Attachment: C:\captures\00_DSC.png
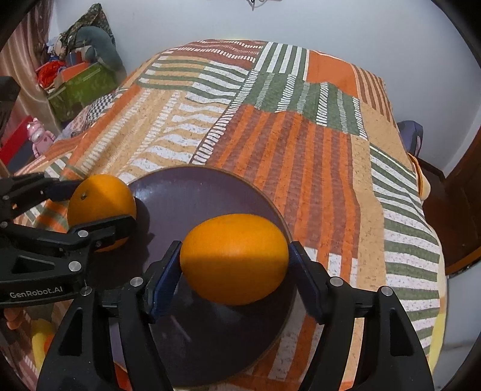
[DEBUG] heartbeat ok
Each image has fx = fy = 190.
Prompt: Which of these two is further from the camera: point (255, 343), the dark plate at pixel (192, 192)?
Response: The dark plate at pixel (192, 192)

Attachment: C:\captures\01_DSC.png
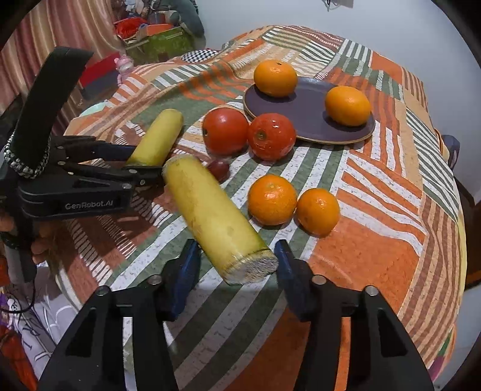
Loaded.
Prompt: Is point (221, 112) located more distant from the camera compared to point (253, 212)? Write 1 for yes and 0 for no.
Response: 1

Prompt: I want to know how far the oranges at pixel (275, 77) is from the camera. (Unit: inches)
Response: 8.4 inches

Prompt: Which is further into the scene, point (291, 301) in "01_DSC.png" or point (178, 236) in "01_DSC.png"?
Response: Point (178, 236) in "01_DSC.png"

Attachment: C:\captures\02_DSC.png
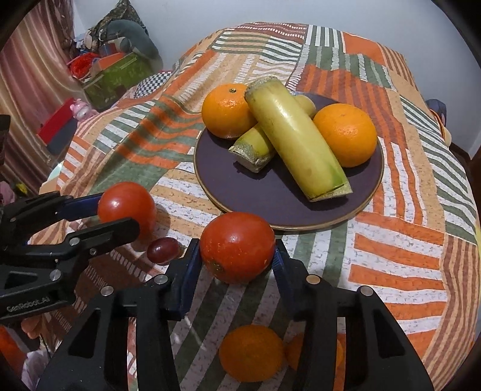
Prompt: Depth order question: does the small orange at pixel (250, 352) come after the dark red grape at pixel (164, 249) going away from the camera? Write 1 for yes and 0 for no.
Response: 0

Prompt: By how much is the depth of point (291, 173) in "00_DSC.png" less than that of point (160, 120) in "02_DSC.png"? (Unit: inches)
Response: 2.0 inches

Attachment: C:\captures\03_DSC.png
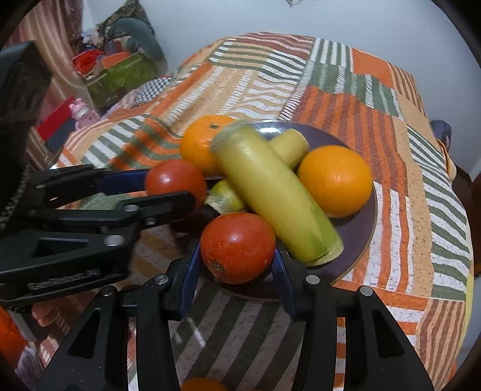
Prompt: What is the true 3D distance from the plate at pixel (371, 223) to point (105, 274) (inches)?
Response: 6.8 inches

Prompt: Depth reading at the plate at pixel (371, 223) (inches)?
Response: 4.7 inches

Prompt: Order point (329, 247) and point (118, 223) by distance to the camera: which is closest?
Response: Point (118, 223)

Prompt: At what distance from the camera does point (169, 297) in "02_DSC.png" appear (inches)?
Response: 2.6 inches

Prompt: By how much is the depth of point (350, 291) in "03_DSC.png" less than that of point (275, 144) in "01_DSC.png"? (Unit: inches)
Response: 3.4 inches

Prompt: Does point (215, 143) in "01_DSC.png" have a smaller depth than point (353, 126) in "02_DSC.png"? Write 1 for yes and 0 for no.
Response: 0

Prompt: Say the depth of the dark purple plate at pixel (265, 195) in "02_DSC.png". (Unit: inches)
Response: 6.0 inches

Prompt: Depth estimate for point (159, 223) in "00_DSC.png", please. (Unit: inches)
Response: 6.1 inches

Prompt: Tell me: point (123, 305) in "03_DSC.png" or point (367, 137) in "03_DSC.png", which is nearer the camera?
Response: Point (123, 305) in "03_DSC.png"

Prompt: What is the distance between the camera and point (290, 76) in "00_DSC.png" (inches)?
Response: 10.8 inches

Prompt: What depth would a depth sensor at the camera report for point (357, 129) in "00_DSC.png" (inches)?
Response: 8.8 inches

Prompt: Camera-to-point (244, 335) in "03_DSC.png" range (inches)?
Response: 4.1 inches

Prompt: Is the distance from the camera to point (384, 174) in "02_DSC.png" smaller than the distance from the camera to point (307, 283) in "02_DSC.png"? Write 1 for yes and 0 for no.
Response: 0

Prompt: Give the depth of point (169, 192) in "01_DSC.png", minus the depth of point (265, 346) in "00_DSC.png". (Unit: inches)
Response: 2.8 inches

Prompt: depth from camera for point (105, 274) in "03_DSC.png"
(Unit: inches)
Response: 2.2 inches

